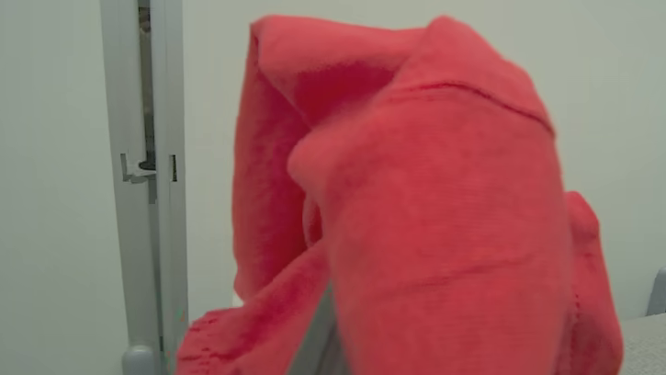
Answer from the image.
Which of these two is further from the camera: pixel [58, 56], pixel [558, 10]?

pixel [558, 10]

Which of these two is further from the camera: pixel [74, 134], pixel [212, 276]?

pixel [212, 276]

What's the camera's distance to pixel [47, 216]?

57.8 centimetres

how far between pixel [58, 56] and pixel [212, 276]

33.1 centimetres

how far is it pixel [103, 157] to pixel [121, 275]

15.8 centimetres

